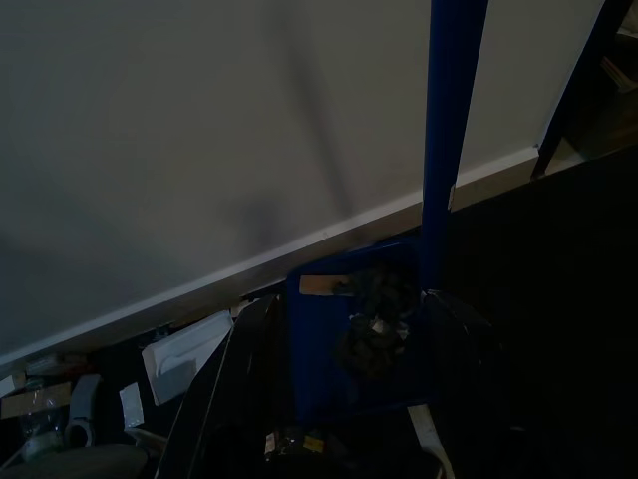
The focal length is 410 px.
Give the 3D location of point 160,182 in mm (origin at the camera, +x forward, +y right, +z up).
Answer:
(433, -168, 58)

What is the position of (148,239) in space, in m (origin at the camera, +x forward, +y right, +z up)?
(0.509, -0.214, -0.005)

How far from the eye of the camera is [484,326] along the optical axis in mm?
87

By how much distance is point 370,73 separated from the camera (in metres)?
0.385

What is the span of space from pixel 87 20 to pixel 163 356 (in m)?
0.549

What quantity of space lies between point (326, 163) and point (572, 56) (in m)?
0.304

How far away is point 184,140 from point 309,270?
0.326 meters

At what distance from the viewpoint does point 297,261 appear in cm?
65.6

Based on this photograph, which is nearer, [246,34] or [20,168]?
[246,34]

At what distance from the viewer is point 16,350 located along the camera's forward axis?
67.0 cm

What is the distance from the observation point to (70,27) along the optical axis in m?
0.278

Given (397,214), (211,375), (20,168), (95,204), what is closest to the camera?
(211,375)

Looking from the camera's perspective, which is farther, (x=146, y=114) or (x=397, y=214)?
(x=397, y=214)

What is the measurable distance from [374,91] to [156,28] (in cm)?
21.0

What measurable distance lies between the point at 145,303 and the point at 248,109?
0.413 metres

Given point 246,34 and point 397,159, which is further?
point 397,159

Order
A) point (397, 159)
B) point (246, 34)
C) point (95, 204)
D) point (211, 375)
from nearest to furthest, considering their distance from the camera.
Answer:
point (211, 375) < point (246, 34) < point (95, 204) < point (397, 159)

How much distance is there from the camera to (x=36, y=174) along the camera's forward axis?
0.384 m

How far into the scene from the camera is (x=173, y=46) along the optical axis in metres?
0.311

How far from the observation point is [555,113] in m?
0.526

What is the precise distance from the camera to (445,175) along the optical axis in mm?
204

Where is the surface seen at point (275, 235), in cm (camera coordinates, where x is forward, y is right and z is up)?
(59.1, -6.0, 0.0)

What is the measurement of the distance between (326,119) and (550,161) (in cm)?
45.6
